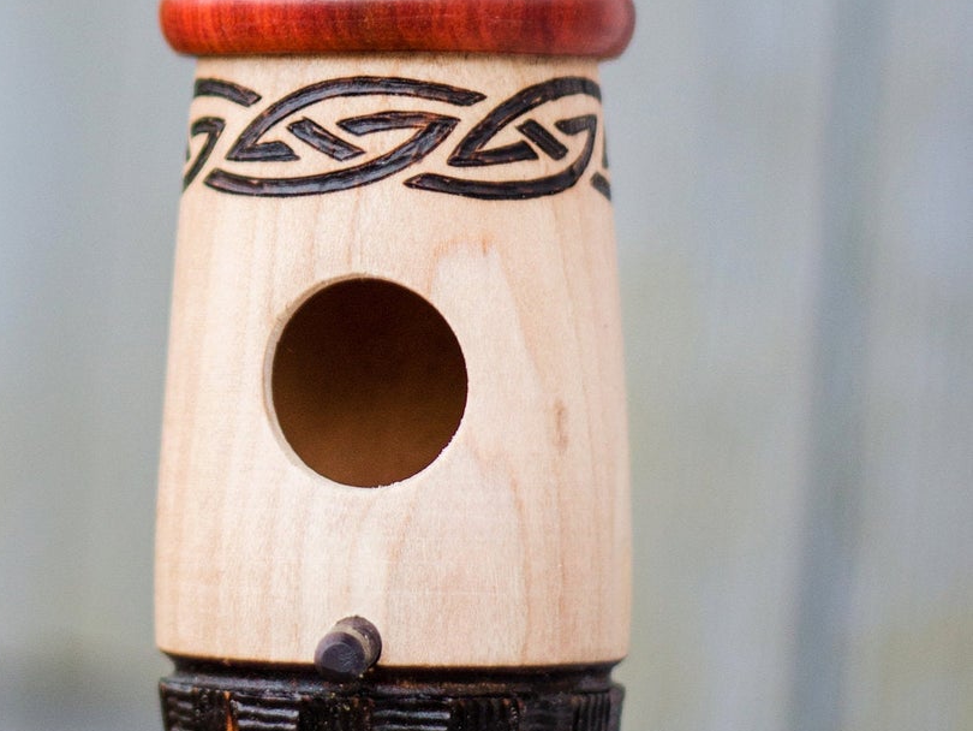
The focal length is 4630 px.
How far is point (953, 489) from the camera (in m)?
0.803
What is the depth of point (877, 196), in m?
0.825
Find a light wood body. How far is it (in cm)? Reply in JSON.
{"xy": [506, 456], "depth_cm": 66.5}
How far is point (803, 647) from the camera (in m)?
0.835
